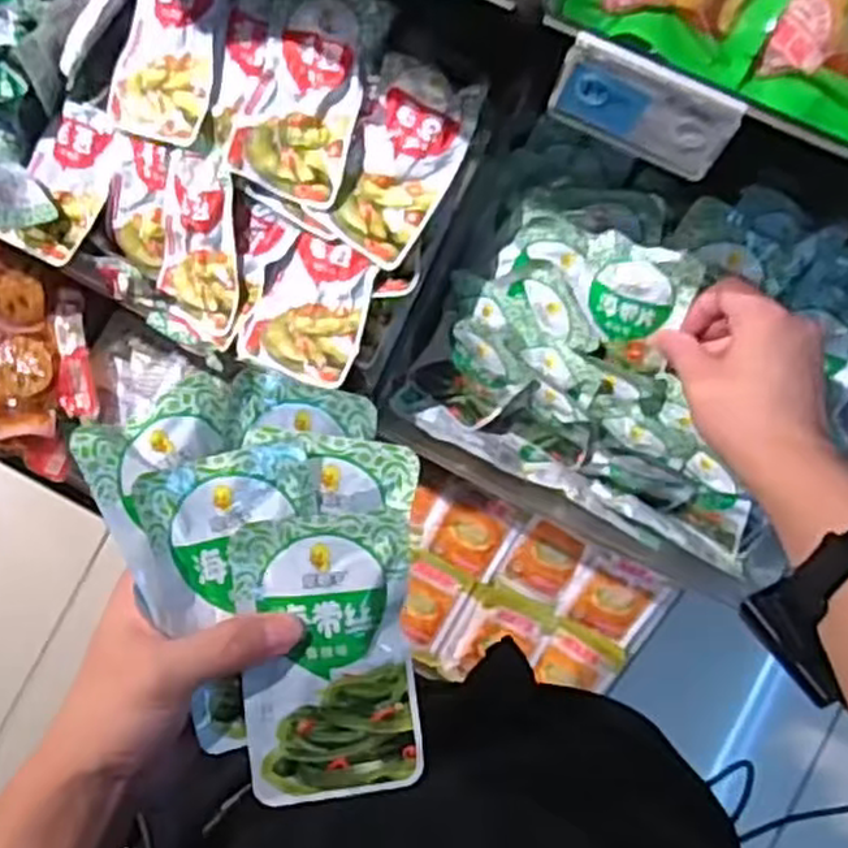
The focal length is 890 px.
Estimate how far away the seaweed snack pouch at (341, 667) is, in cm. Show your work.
Edges: (318, 515), (339, 798)
Physical span ≈ 11.9 cm
Span in the image = √((339 - 318)² + (798 - 515)²) = 284 px
Distance from the camera = focal length · physical span / span in the image = 890 · 11.9 / 284 = 37.3 cm
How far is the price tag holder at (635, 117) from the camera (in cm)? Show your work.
Edges: (559, 71), (727, 145)
Physical span ≈ 8.3 cm
Span in the image = √((727 - 559)² + (145 - 71)²) = 184 px
Distance from the camera = focal length · physical span / span in the image = 890 · 8.3 / 184 = 40.1 cm
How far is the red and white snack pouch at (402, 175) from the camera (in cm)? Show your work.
Edges: (438, 70), (368, 259)
Physical span ≈ 12.5 cm
Span in the image = √((438 - 368)² + (259 - 70)²) = 202 px
Distance from the camera = focal length · physical span / span in the image = 890 · 12.5 / 202 = 55.1 cm
